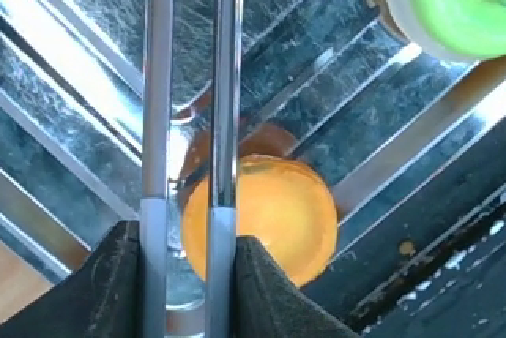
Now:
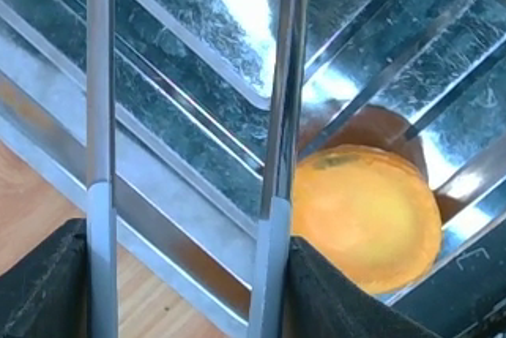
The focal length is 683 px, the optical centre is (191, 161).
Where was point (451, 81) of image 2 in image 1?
[342, 99]
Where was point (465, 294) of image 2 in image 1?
[335, 293]
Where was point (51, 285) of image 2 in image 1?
on the gripper
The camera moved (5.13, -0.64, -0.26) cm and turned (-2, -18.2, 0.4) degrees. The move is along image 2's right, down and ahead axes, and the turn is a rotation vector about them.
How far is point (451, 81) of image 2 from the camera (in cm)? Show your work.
Match in image 1: (342, 99)
Lens distortion: small
Corrected for the turn = (342, 99) rotated by (2, 18.2, -0.4) degrees = (597, 63)
Disparity in x = 597 - 451 = 146 px
Pixels from centre = 597 - 191 = 406 px
Depth = (focal length * move right - pixels from centre * move ahead) / disparity = (683 * 5.13 - 406 * (-0.26)) / 146 = (3503.79 - (-105.56)) / 146 = 3609.35 / 146 = 24.7 cm
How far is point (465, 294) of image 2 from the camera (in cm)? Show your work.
Match in image 1: (335, 293)
Lens distortion: small
Corrected for the turn = (335, 293) rotated by (2, 18.2, -0.4) degrees = (586, 282)
Disparity in x = 586 - 465 = 121 px
Pixels from centre = 586 - 191 = 395 px
Depth = (focal length * move right - pixels from centre * move ahead) / disparity = (683 * 5.13 - 395 * (-0.26)) / 121 = (3503.79 - (-102.7)) / 121 = 3606.49 / 121 = 29.8 cm
